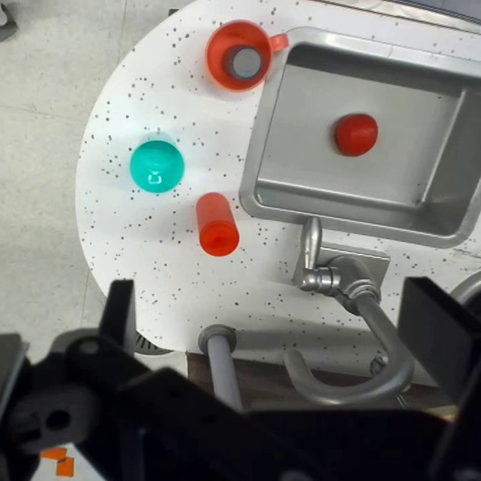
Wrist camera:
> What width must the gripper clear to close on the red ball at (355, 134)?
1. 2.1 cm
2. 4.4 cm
2.
